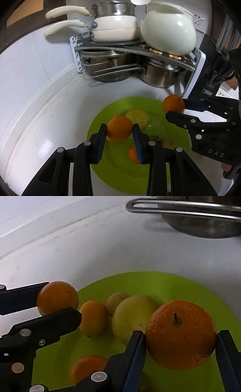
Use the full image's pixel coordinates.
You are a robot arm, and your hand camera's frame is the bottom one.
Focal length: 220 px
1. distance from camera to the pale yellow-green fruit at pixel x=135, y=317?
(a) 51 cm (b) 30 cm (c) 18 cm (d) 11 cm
(c) 18 cm
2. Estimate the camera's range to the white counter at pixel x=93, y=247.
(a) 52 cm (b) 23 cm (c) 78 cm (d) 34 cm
(d) 34 cm
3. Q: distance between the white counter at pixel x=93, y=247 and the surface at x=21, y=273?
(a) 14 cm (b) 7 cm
(a) 14 cm
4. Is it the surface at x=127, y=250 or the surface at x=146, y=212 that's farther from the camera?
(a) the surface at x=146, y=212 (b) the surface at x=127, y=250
(b) the surface at x=127, y=250
